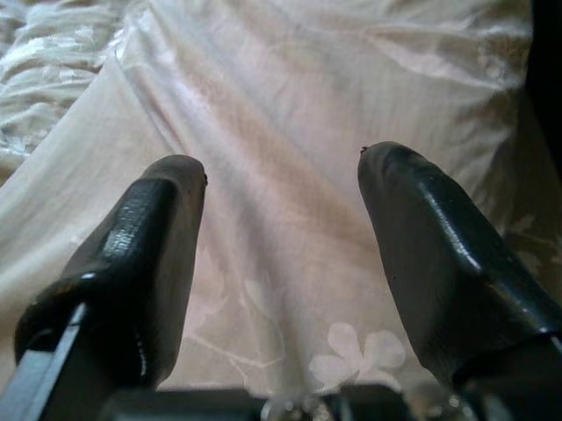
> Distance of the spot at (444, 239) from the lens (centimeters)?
6.0 centimeters
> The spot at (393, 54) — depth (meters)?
0.268 meters
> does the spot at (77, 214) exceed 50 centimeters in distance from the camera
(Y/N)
N
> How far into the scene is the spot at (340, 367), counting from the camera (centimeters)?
17.8 centimeters
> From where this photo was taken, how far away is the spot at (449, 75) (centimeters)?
25.3 centimeters
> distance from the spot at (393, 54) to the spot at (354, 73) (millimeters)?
34 millimeters
